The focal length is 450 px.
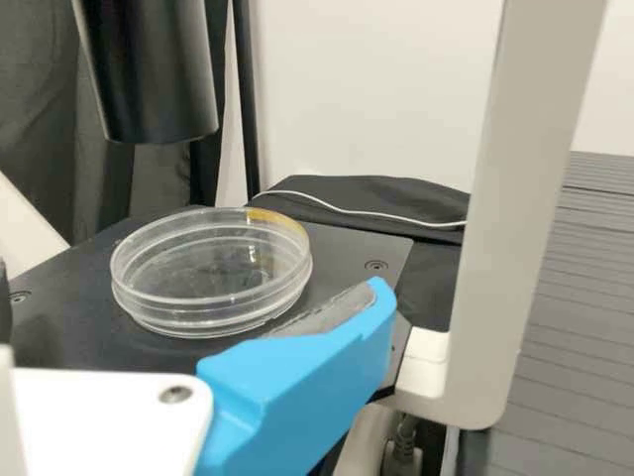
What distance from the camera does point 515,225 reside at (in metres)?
0.132

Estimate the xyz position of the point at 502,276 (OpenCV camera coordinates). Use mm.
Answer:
(58, 12, 140)

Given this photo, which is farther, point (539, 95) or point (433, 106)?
point (433, 106)

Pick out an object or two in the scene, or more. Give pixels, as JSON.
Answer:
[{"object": "petri dish", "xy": [213, 282]}, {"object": "microscope stage", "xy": [347, 256]}]

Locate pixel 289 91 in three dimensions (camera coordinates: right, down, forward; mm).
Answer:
(-54, -291, 895)

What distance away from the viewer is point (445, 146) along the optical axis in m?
0.822

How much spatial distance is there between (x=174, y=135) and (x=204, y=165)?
932mm

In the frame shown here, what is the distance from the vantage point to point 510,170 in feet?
0.415

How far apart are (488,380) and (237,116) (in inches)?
37.23

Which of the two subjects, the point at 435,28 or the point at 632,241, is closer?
the point at 632,241

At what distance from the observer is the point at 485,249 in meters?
0.139

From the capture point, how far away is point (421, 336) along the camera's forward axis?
0.206m

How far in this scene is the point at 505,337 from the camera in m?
0.149

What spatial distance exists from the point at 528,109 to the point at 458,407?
0.361 ft

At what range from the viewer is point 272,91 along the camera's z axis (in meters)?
0.910

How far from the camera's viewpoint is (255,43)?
887 mm

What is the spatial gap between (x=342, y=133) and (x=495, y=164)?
0.780 m

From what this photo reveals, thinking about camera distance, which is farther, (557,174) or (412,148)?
(412,148)
